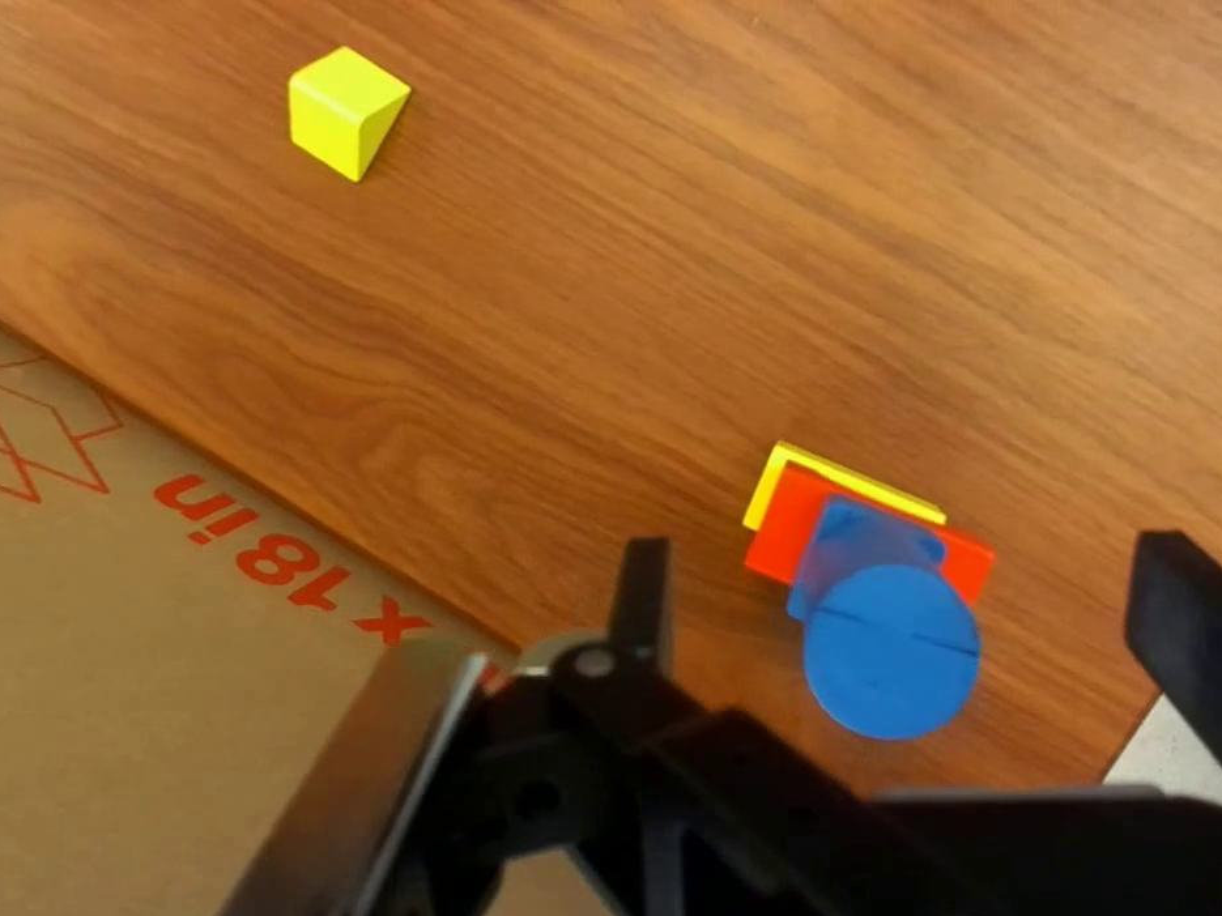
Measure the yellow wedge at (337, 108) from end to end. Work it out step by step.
True size ~ 3.9 cm
Opposite edges: (309, 153), (369, 60)
Size in pixels = sqrt((369 - 309)**2 + (153 - 60)**2) = 111 px
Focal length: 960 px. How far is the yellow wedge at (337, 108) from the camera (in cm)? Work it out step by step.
Depth = focal length * true size / size in pixels = 960 * 3.9 / 111 = 33.7 cm
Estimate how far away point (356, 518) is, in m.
0.36
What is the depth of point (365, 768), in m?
0.10
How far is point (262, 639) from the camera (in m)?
0.32
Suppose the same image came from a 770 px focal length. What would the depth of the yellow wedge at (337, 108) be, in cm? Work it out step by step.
Depth = focal length * true size / size in pixels = 770 * 3.9 / 111 = 27.1 cm
